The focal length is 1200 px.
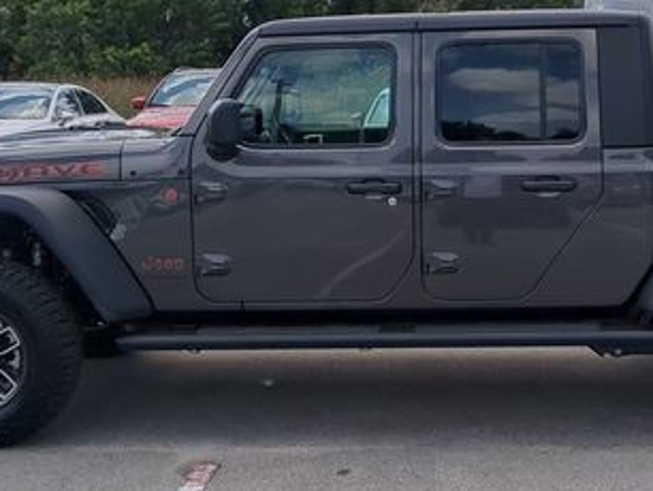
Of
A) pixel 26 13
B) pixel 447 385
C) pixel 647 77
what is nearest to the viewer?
pixel 647 77

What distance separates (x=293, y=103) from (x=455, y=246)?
988mm

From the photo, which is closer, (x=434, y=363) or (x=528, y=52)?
(x=528, y=52)

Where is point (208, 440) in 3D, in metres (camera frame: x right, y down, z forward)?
(-0.54, 0.91, 5.68)

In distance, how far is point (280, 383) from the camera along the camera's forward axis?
6611 millimetres

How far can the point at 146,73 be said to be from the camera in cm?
3783

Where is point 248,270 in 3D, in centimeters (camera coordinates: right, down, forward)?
(-35, 11, 548)

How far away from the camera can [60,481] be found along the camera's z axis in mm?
5205

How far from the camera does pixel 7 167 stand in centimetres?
565

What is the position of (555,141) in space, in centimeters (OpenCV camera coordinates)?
(102, -46, 531)

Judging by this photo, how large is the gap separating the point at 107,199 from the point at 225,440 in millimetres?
1228

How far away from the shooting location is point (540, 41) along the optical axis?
17.7ft

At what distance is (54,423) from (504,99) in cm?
269

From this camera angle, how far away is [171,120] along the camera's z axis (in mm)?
12645

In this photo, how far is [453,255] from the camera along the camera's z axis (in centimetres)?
534

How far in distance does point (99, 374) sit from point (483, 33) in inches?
121

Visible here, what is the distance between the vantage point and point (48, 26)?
37.8 m

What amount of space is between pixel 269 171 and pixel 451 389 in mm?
1716

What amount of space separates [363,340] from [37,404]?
4.89 feet

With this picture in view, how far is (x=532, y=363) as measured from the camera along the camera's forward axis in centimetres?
681

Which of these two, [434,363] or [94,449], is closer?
[94,449]

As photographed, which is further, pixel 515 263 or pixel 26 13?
pixel 26 13

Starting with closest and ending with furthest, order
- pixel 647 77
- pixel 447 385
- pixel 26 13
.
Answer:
pixel 647 77
pixel 447 385
pixel 26 13
